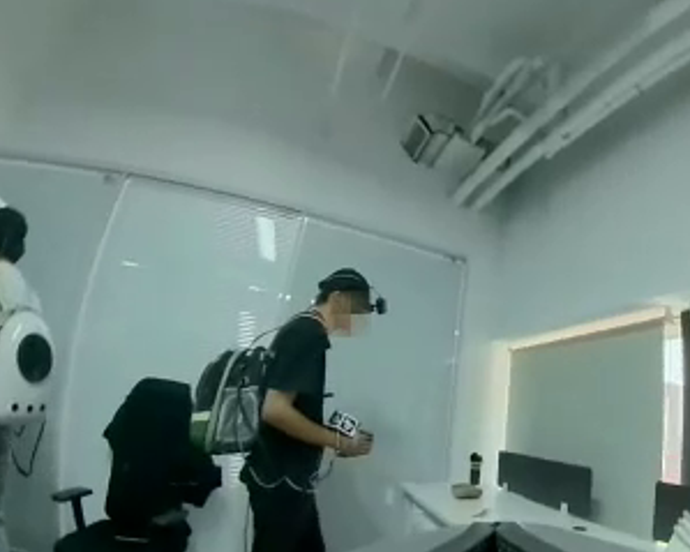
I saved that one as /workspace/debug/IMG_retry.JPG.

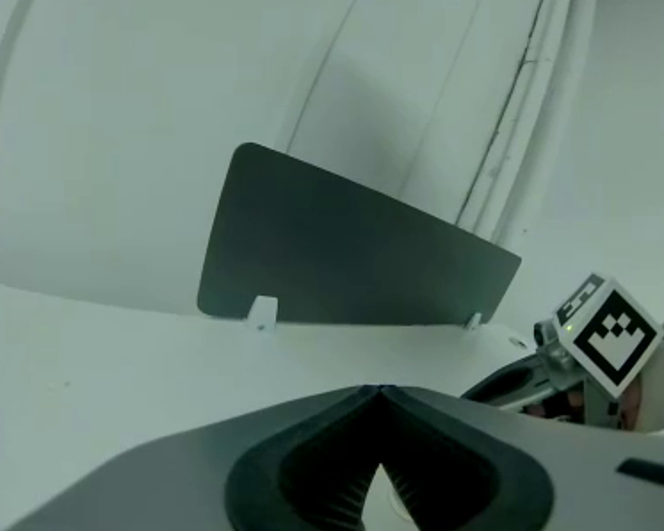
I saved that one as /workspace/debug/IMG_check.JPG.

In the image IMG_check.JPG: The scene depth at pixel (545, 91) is 0.52m.
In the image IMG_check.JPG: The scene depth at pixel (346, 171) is 0.44m.
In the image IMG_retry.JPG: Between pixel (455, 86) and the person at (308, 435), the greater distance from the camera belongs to pixel (455, 86).
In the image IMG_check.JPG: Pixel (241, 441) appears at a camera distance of 0.07m.
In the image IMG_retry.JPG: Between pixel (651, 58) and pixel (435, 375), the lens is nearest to pixel (651, 58).
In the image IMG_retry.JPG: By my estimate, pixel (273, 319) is 2.08m from the camera.
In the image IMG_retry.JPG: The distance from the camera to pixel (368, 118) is 2.56m.
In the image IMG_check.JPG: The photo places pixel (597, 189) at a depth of 0.54m.
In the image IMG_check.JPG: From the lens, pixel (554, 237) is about 0.61m away.
